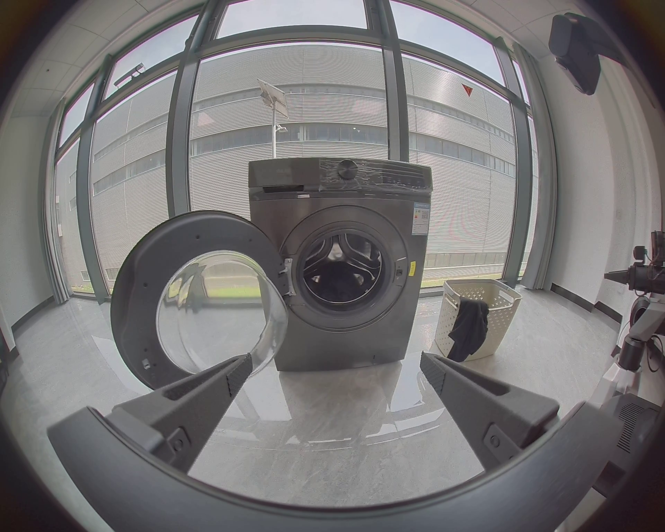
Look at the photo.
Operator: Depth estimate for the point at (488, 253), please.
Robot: 1394 mm
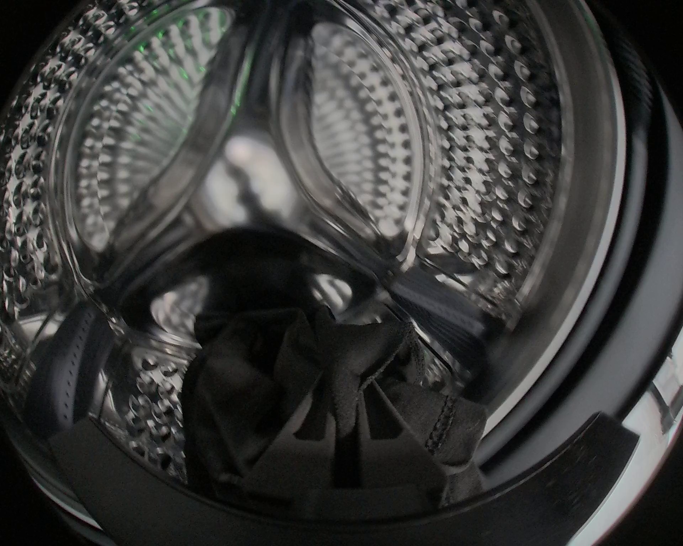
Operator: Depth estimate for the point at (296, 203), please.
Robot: 171 mm
